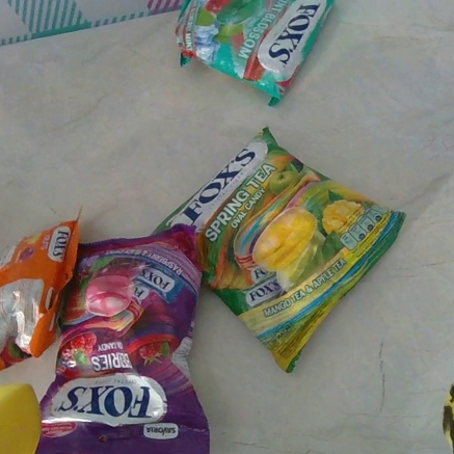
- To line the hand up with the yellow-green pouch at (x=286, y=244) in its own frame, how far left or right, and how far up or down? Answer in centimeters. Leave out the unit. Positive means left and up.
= -3.4, -4.9
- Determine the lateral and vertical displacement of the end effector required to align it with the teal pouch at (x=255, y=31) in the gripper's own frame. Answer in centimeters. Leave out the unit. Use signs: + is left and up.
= -1.6, 8.8
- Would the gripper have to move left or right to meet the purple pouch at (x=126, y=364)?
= left
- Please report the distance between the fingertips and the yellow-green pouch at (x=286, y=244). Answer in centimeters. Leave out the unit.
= 19.7
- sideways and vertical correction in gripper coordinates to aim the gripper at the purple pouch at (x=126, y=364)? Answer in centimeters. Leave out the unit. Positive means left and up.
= 7.4, -11.6
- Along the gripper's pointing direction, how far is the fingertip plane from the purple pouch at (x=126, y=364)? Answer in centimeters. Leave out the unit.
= 14.3
